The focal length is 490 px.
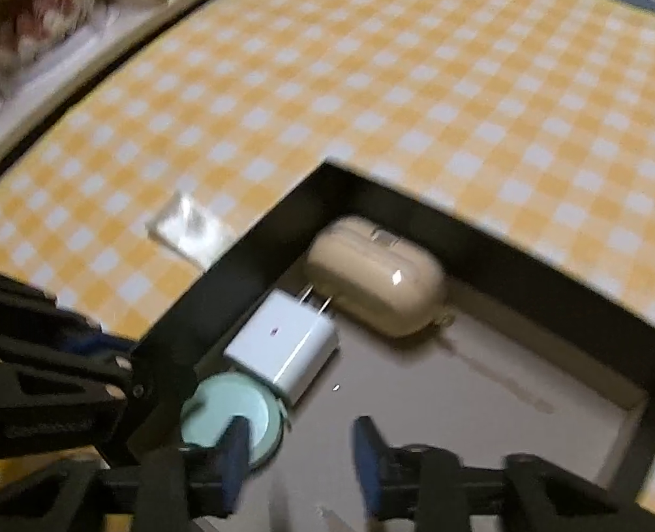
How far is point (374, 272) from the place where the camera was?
23.3 cm

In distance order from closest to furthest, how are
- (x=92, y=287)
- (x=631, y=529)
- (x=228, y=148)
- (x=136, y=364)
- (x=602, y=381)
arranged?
(x=631, y=529)
(x=136, y=364)
(x=602, y=381)
(x=92, y=287)
(x=228, y=148)

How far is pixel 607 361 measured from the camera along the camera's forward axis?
199 mm

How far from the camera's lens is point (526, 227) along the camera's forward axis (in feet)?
0.93

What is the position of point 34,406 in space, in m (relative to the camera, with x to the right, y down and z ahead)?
(-0.081, 0.038, 0.113)

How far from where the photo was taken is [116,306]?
289 mm

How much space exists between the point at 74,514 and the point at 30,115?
1.767 ft

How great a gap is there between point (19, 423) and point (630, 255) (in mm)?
312

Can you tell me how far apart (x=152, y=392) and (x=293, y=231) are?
105 mm

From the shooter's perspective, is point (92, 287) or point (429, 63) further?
point (429, 63)

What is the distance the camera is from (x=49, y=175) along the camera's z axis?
0.38 metres

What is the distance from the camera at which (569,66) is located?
1.195 feet

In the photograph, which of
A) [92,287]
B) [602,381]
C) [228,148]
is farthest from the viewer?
[228,148]

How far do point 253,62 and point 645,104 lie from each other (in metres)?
0.34

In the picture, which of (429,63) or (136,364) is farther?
(429,63)

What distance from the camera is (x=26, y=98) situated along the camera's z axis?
478 millimetres

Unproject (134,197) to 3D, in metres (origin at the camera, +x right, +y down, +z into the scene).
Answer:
(-0.144, -0.054, 0.344)

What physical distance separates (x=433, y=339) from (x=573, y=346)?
7.4 cm

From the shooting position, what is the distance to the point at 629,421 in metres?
0.19

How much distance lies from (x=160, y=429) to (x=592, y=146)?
339 millimetres

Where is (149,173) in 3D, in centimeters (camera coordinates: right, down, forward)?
(-13.8, -7.4, 35.7)

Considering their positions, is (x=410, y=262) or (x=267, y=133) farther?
(x=267, y=133)

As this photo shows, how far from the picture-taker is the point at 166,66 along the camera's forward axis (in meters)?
0.43
